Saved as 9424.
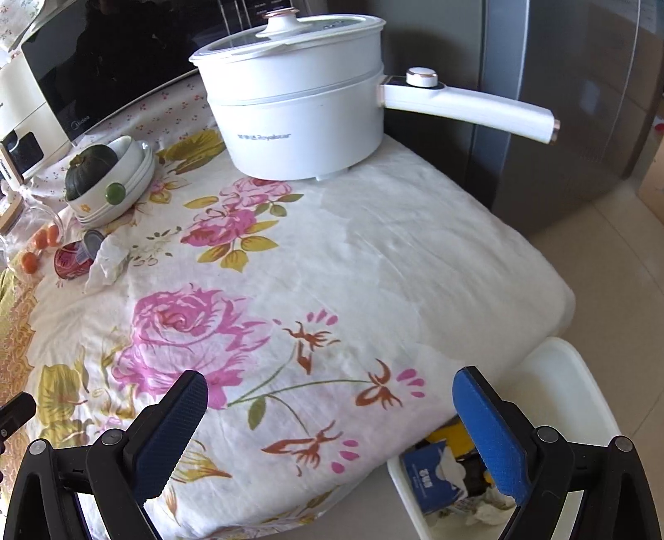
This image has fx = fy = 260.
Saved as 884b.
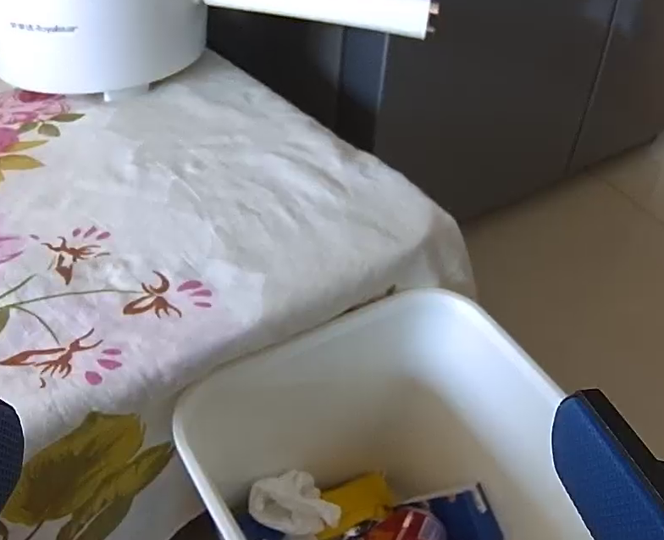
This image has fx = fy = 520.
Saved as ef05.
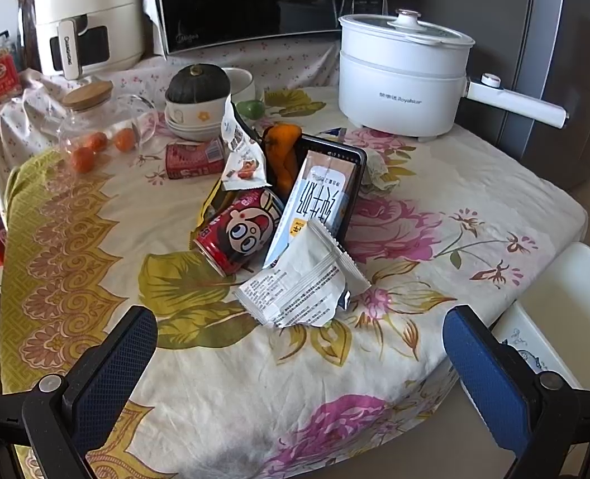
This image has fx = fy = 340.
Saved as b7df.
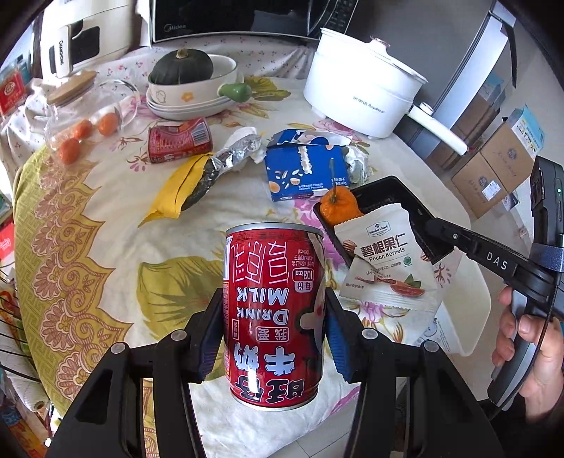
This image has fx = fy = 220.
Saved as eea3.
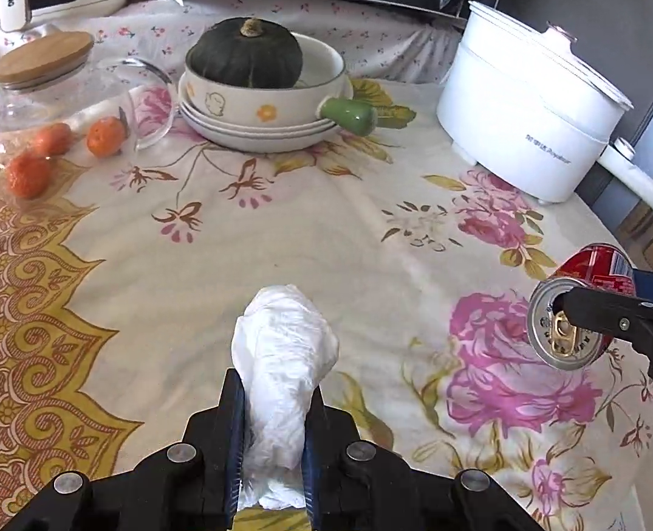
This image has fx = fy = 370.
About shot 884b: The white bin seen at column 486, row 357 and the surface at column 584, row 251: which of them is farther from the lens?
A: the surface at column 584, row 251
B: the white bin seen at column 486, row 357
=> A: the surface at column 584, row 251
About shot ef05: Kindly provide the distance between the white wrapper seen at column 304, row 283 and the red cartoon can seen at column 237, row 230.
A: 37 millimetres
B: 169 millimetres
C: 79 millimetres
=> C: 79 millimetres
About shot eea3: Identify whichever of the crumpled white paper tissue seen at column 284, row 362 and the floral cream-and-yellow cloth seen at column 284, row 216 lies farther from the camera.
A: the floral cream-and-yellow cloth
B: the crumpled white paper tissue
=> A: the floral cream-and-yellow cloth
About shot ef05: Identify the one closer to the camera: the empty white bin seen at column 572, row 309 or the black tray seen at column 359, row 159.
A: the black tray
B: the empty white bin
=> A: the black tray
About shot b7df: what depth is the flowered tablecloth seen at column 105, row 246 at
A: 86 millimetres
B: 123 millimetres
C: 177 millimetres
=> C: 177 millimetres
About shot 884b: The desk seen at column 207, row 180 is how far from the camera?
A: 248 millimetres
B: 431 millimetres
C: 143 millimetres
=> B: 431 millimetres
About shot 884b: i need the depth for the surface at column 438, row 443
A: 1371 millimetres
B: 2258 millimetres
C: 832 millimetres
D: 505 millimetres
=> D: 505 millimetres
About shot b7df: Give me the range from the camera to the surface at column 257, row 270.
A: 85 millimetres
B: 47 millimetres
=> A: 85 millimetres
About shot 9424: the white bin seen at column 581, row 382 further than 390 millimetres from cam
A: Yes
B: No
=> B: No
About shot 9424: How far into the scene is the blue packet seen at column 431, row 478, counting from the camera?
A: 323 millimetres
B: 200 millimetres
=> A: 323 millimetres
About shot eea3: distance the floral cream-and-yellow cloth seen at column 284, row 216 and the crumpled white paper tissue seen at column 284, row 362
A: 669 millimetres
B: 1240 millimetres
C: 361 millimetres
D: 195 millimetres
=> D: 195 millimetres
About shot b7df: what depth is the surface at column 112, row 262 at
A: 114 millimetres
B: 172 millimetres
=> B: 172 millimetres
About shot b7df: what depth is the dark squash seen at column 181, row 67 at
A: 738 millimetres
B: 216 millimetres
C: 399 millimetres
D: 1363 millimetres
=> B: 216 millimetres
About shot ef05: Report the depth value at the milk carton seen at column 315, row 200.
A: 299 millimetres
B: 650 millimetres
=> A: 299 millimetres
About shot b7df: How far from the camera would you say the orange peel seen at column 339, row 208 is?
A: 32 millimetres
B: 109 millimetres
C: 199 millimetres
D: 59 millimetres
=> C: 199 millimetres
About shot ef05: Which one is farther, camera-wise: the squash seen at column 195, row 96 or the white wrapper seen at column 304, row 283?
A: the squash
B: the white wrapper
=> A: the squash
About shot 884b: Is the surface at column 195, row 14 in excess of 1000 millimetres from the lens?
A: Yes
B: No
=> B: No
